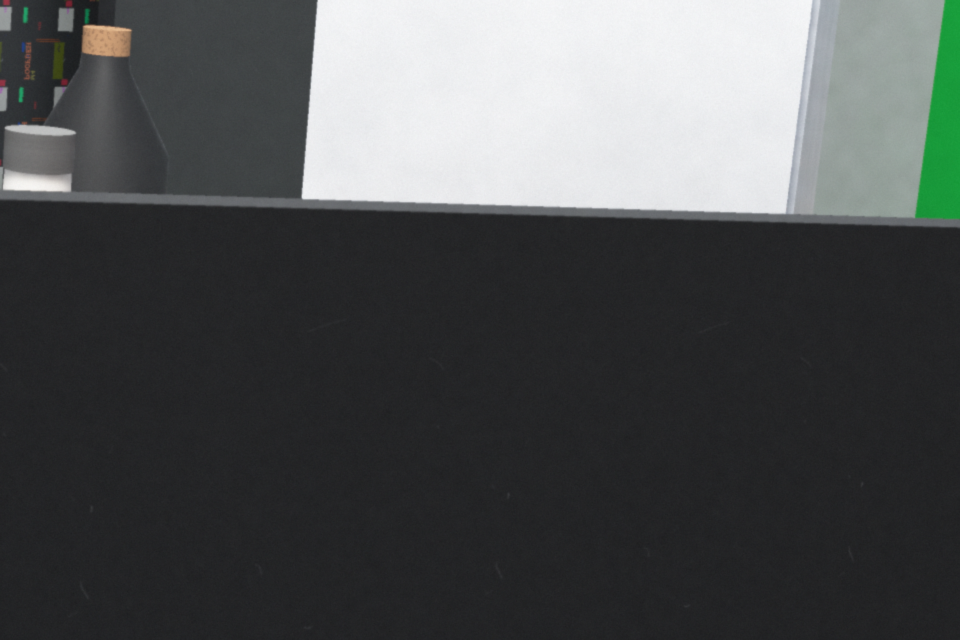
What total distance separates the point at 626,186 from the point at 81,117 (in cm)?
44.1

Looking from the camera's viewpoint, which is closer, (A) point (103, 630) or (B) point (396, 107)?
(A) point (103, 630)

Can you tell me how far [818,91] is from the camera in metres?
1.15

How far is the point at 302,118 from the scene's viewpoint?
181.07 inches

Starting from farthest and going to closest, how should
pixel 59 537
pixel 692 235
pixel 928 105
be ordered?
1. pixel 928 105
2. pixel 692 235
3. pixel 59 537

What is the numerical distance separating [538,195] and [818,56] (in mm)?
164

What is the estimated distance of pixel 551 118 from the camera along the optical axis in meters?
1.03

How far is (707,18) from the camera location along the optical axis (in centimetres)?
100.5

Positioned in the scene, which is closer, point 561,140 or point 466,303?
point 466,303

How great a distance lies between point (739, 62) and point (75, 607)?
17.47 inches

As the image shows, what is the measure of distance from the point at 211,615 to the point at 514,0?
396 mm

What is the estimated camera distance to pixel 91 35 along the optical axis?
4.375ft

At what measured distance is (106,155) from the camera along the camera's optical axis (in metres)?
1.32

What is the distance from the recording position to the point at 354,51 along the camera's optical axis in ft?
3.41

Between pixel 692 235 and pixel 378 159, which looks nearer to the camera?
pixel 692 235

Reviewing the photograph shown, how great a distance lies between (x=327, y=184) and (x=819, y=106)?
30.6 cm

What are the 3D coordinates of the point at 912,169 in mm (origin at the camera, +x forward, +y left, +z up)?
(4088, -826, 287)

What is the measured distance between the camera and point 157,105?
4.46 meters

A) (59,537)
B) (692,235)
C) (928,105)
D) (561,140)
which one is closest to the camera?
(59,537)

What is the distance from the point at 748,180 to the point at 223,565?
38.3 centimetres

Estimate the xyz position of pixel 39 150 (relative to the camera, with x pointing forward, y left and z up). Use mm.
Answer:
(908, 187, 72)

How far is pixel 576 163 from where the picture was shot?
102.9cm

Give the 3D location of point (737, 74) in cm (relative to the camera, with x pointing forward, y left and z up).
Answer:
(100.7, -12.1, 11.5)
